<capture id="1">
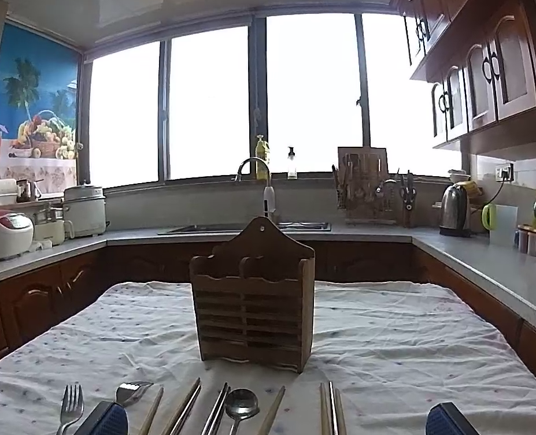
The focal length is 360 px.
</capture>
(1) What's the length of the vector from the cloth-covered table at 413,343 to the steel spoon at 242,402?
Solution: 0.28 metres
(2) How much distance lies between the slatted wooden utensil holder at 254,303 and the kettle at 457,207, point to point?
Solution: 1.30 metres
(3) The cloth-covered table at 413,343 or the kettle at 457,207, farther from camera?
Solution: the kettle
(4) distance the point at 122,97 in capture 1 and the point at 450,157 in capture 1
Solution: 2.28 metres
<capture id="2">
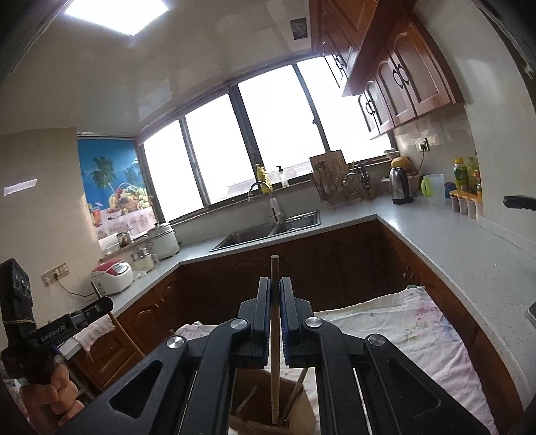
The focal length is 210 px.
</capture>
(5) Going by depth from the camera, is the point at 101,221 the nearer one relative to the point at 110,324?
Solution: no
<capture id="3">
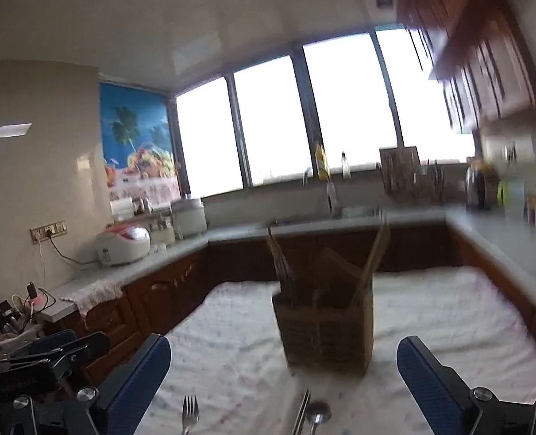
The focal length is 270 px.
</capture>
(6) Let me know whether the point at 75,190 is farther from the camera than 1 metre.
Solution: yes
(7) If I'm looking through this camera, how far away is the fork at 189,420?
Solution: 0.31 metres
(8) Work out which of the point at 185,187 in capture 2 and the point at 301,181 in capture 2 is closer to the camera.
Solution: the point at 301,181 in capture 2
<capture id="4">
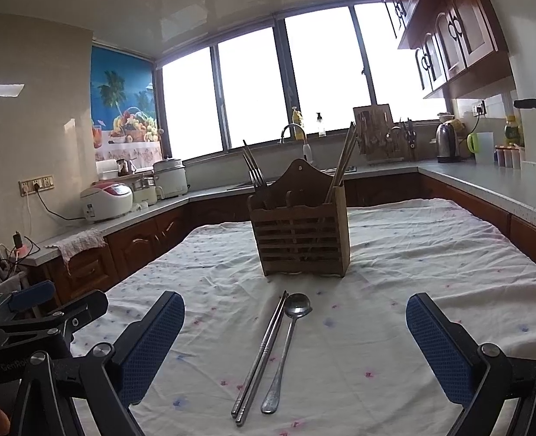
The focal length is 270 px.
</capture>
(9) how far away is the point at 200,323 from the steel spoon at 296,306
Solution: 0.13 metres
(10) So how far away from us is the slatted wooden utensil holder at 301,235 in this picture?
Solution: 0.41 metres
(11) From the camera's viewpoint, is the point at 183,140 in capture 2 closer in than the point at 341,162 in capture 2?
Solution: no
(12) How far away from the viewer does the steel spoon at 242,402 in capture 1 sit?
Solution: 0.32 metres
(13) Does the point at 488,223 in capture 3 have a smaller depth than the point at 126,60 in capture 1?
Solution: yes
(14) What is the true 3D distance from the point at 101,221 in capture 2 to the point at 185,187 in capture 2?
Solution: 1.01 metres
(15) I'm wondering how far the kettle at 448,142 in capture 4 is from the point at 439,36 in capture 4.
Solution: 0.62 metres
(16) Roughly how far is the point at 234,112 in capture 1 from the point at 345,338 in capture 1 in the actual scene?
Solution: 2.03 metres
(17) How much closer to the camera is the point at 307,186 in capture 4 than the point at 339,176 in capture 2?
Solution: 0.99 metres
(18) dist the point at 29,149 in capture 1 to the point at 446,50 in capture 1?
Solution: 2.38 metres
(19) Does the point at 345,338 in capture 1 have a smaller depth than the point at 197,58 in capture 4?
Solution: yes
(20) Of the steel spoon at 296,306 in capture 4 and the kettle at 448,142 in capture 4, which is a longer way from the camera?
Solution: the kettle
